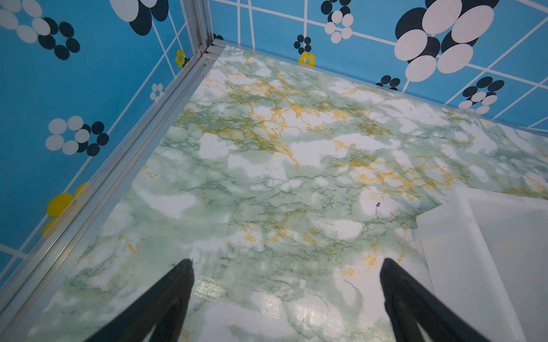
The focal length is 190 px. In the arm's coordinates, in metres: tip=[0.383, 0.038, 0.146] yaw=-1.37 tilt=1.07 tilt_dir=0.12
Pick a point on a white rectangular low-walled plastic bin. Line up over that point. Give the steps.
White rectangular low-walled plastic bin: at (474, 242)
Spot straight below the gripper: (263, 285)
Error right in the picture ~ 0.192 m
Error up in the picture ~ 0.028 m
Picture right, in the arm's axes = (cos(yaw), sin(yaw)) = (cos(-1.37), sin(-1.37)) = (0.199, -0.980)
Picture up, in the arm's axes = (-sin(yaw), cos(yaw)) = (0.980, 0.199)
Move = error right * picture right + error up * picture up = 0.192 * (0.199, -0.980) + 0.028 * (0.980, 0.199) = (0.066, -0.183) m
Target = tip + move = (0.383, 0.038) + (0.066, -0.183) = (0.449, -0.145) m
Distance to move = sqrt(0.066**2 + (-0.183)**2) = 0.195 m
Already lined up (within 0.02 m)? 0.195 >= 0.02, so no
